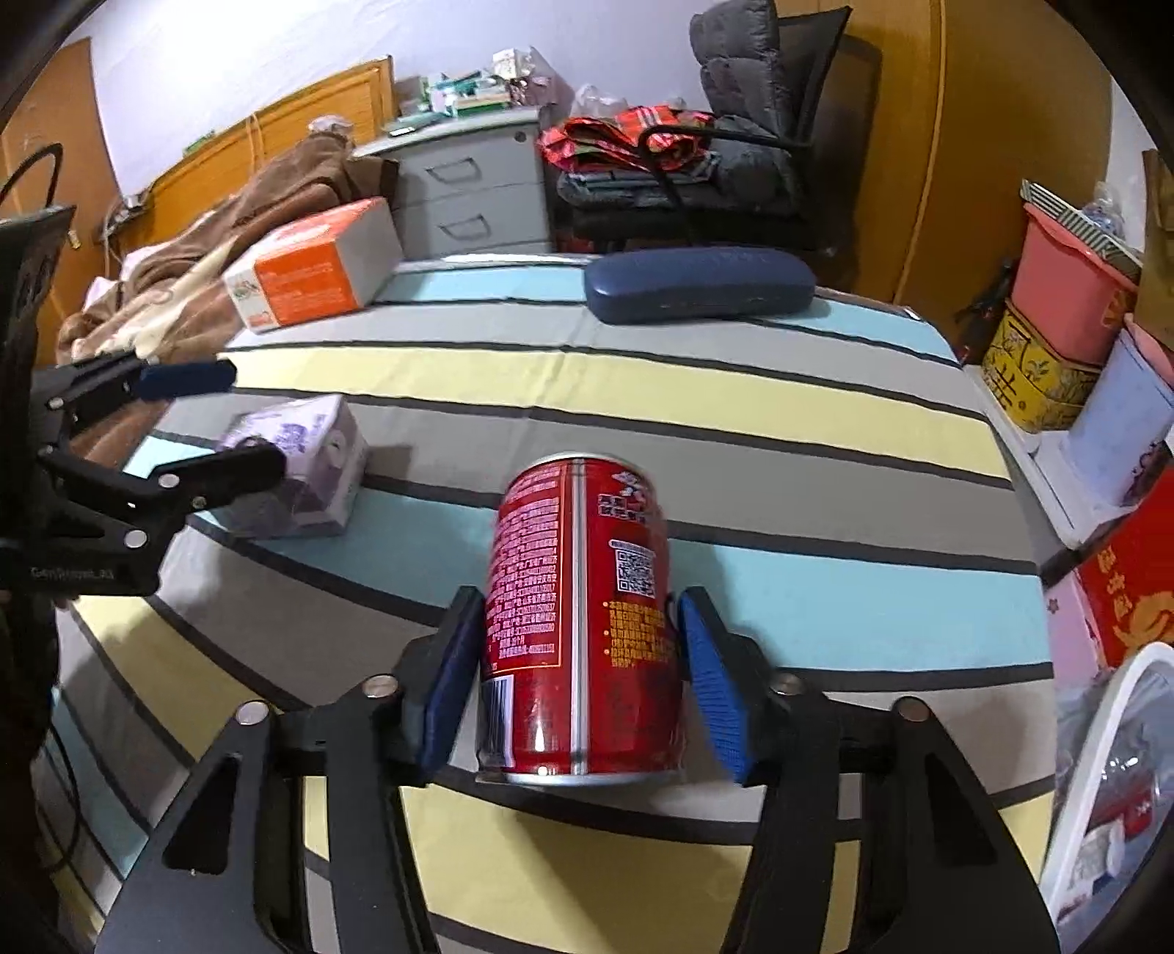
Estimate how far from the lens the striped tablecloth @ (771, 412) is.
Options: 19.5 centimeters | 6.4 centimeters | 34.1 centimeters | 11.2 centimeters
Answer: 19.5 centimeters
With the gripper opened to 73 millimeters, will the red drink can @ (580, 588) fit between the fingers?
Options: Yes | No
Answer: Yes
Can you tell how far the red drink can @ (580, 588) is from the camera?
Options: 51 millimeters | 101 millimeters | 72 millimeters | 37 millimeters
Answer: 101 millimeters
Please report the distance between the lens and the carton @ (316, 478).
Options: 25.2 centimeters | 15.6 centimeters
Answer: 15.6 centimeters
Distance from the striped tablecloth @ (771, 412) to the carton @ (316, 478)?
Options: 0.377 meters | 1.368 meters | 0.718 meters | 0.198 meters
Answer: 0.198 meters
